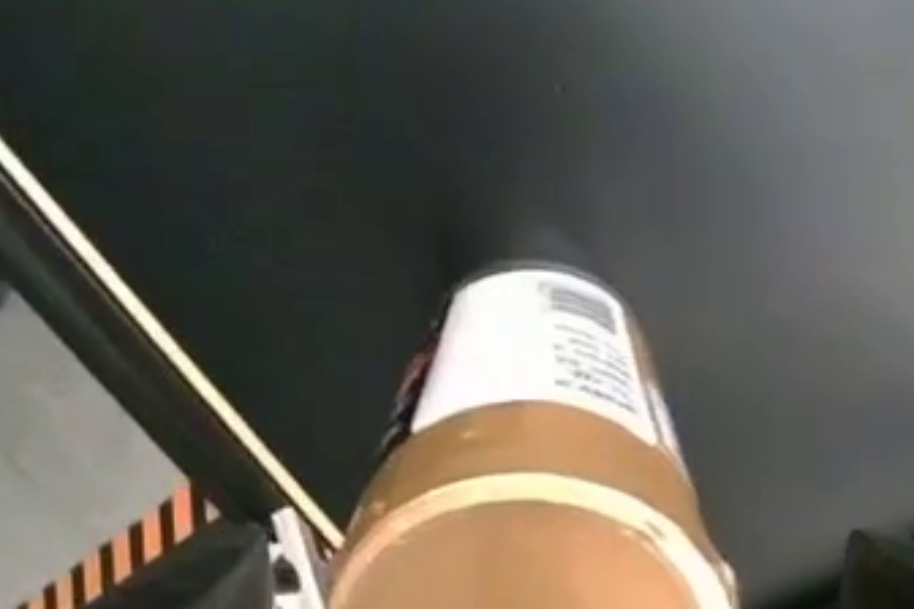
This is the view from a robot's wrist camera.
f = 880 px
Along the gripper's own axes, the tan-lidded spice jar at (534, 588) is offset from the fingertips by 0.3 centimeters left, 1.0 centimeters down and 1.0 centimeters forward.
